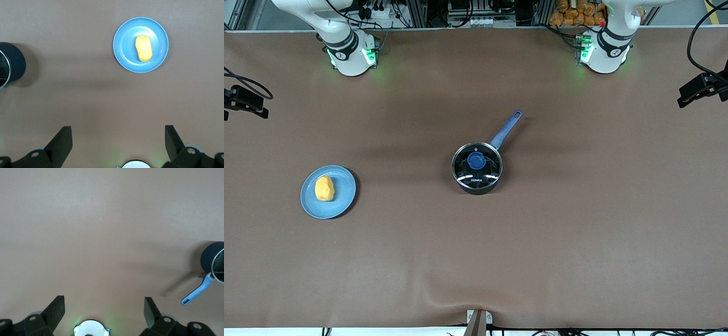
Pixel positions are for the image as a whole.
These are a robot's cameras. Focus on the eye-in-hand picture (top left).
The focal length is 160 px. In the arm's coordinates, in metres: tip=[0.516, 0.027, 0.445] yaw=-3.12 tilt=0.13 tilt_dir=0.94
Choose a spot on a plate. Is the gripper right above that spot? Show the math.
Plate: pixel (123, 45)
Going straight down, the gripper lands at: (133, 61)
Gap right in the image ≈ -0.037 m
Gap up in the image ≈ 0.060 m
Image right, in the arm's axes = (cos(yaw), sin(yaw)) = (cos(-3.12), sin(-3.12)) = (-1.000, -0.022)
Image up, in the arm's axes = (-sin(yaw), cos(yaw)) = (0.022, -1.000)
Move = gap right × image right + gap up × image up = -0.037 × (-1.000, -0.022) + 0.060 × (0.022, -1.000) = (0.038, -0.059) m
Goal = tip + move = (0.516, 0.027) + (0.038, -0.059) = (0.554, -0.032) m
Length of the move = √(0.038² + (-0.059)²) = 0.070 m
Lined up (within 0.02 m)? 0.070 ≥ 0.02, so no
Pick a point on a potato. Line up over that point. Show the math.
Potato: pixel (143, 48)
Going straight down, the gripper lands at: (133, 61)
Gap right in the image ≈ 0.035 m
Gap up in the image ≈ 0.050 m
Image right, in the arm's axes = (cos(yaw), sin(yaw)) = (cos(-3.12), sin(-3.12)) = (-1.000, -0.022)
Image up, in the arm's axes = (-sin(yaw), cos(yaw)) = (0.022, -1.000)
Move = gap right × image right + gap up × image up = 0.035 × (-1.000, -0.022) + 0.050 × (0.022, -1.000) = (-0.034, -0.051) m
Goal = tip + move = (0.516, 0.027) + (-0.034, -0.051) = (0.482, -0.024) m
Length of the move = √((-0.034)² + (-0.051)²) = 0.061 m
Lined up before the move (within 0.02 m)? 0.061 ≥ 0.02, so no
